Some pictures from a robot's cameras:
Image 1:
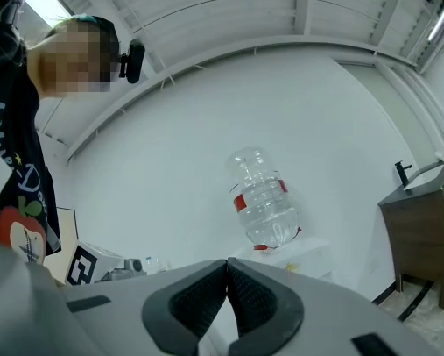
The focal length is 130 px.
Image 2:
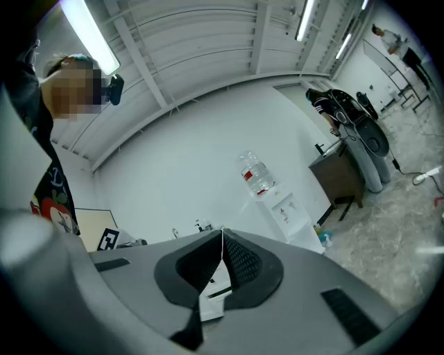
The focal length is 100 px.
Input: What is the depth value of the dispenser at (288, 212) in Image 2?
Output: Approximately 81.2 cm.
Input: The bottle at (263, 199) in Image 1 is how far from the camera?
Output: Approximately 48.8 cm.
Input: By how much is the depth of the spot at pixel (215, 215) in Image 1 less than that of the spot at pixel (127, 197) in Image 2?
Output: 40.1 cm.
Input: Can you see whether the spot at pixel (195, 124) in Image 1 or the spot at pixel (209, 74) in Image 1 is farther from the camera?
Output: The spot at pixel (209, 74) in Image 1.
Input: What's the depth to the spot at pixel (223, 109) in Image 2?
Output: Approximately 153.8 cm.
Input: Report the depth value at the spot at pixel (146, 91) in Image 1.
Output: Approximately 141.6 cm.
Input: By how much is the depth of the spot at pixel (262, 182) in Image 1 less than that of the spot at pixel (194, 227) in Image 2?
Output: 57.8 cm.
